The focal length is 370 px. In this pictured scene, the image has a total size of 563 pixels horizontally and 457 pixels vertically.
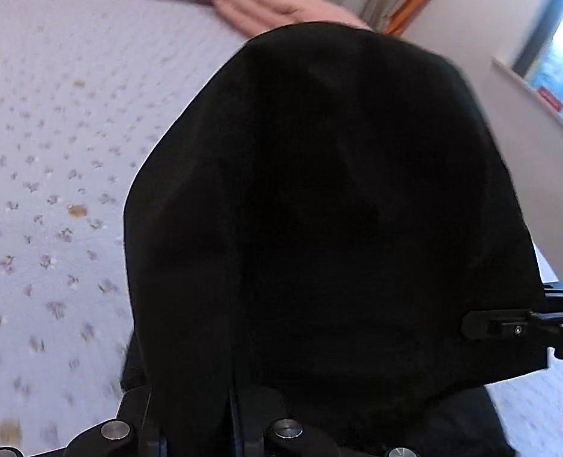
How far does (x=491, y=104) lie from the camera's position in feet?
5.103

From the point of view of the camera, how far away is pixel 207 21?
0.978 metres

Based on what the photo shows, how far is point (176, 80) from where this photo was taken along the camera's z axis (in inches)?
24.25

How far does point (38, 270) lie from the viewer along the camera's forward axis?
26.6 cm

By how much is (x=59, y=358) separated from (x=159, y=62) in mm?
601

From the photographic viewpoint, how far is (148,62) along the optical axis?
63.1cm

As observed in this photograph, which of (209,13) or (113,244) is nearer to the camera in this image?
(113,244)

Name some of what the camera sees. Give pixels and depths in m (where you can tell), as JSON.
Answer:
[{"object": "black garment", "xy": [309, 224]}, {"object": "folded pink blanket", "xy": [273, 2], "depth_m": 0.926}]

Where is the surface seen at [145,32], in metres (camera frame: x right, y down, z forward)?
(-0.293, -0.469, 0.744)

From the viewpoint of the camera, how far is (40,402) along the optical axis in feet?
0.652

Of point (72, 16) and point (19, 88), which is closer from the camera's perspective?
point (19, 88)

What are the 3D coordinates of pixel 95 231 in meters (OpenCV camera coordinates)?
(-0.176, 0.001, 0.321)

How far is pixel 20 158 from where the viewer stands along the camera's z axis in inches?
13.30

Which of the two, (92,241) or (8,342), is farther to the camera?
(92,241)

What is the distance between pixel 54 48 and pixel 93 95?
207 mm

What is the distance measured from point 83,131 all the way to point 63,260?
21.2 centimetres

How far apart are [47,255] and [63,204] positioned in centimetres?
6.8

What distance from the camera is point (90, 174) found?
0.370 m
